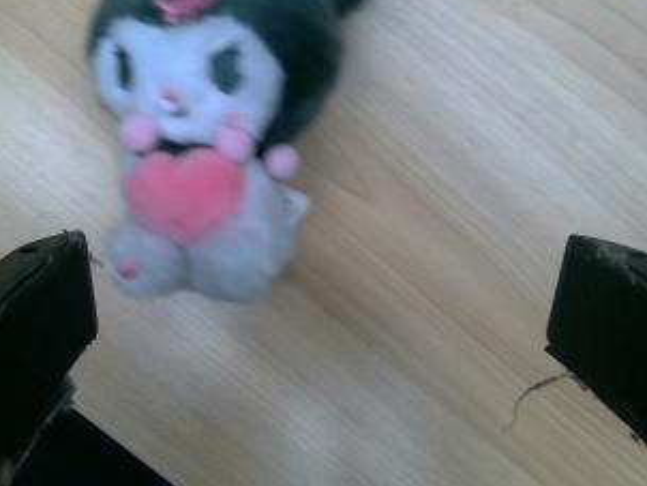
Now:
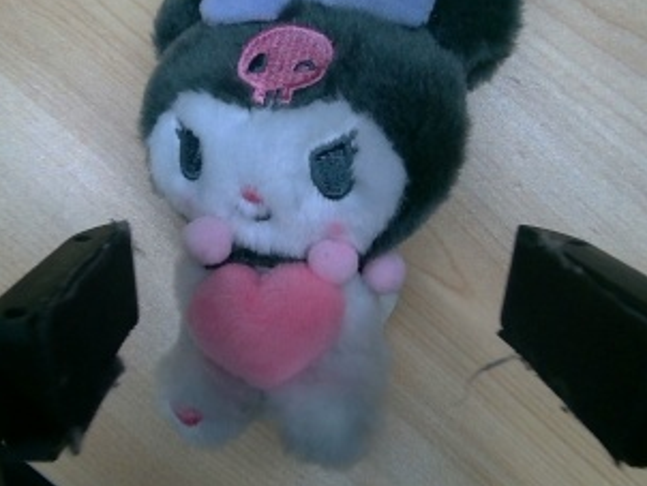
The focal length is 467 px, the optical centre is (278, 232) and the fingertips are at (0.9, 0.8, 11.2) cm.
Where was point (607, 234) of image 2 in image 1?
[481, 145]
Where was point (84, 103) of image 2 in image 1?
[48, 49]
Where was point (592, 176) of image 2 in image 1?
[466, 97]
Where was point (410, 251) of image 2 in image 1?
[311, 154]
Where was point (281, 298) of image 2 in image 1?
[193, 172]
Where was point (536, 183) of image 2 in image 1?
[422, 105]
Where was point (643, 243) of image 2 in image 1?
[510, 151]
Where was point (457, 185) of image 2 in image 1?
[340, 94]
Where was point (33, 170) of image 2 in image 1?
[9, 108]
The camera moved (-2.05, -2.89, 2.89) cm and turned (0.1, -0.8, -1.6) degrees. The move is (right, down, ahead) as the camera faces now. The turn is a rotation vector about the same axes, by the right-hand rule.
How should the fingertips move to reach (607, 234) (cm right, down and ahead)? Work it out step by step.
Match in image 1: (481, 145)
Lens distortion: small
With the camera's turn undone = (481, 145) rotated by (-0.1, 0.8, 1.6) degrees = (491, 151)
Shift in x = 491 - 607 = -116 px
Pixels from centre = 491 - 278 = 213 px
Depth = (focal length × move right - pixels from centre × move ahead) / shift = (467 × (-2.05) - 213 × 2.89) / (-116) = (-957.35 - 615.57) / (-116) = -1572.92 / (-116) = 13.6 cm
Right of the camera = (x - centre x) × depth / focal length = (607 - 278) × 13.6 / 467 = 9.6 cm
Down from the camera = (y - centre y) × depth / focal length = (234 - 232) × 13.6 / 467 = 0.1 cm
Offset = (right, down, depth) - fingertips = (9.6, 0.1, 13.6) - (0.9, 0.8, 11.2) = (8.7, -0.7, 2.4) cm
Would closing now pinch that exact spot? no
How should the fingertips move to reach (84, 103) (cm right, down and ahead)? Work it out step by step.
Match in image 1: (48, 49)
Lens distortion: small
With the camera's turn undone = (48, 49) rotated by (-0.1, 0.8, 1.6) degrees = (61, 45)
Shift in y = 45 - 103 = -58 px
Pixels from centre = 45 - 232 = -187 px
Depth = (focal length × move down - pixels from centre × move ahead) / shift = (467 × (-2.89) - (-187) × 2.89) / (-58) = (-1349.63 - (-540.43)) / (-58) = -809.2 / (-58) = 14.0 cm
Right of the camera = (x - centre x) × depth / focal length = (84 - 278) × 14.0 / 467 = -5.8 cm
Down from the camera = (y - centre y) × depth / focal length = (103 - 232) × 14.0 / 467 = -3.9 cm
Offset = (right, down, depth) - fingertips = (-5.8, -3.9, 14.0) - (0.9, 0.8, 11.2) = (-6.7, -4.7, 2.8) cm
Would closing now pinch that exact spot? no
